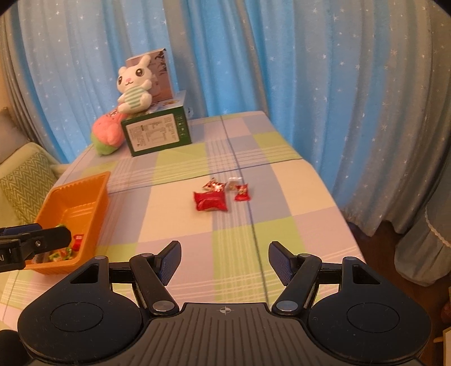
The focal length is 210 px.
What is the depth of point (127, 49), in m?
0.717
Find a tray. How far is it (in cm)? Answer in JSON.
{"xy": [77, 205], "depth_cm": 47.5}
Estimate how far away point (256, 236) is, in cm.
35.2
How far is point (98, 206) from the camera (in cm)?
37.5
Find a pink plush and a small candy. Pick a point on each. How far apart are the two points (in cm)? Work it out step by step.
Pink plush: at (107, 129), depth ≈ 62.0 cm
Small candy: at (207, 201), depth ≈ 39.6 cm
Offset across the image ≈ 44.1 cm
Depth offset = 62.0 - 39.6 = 22.4 cm
Total distance = sqrt(offset across the image^2 + depth offset^2) = sqrt(44.1^2 + 22.4^2) = 49.5 cm
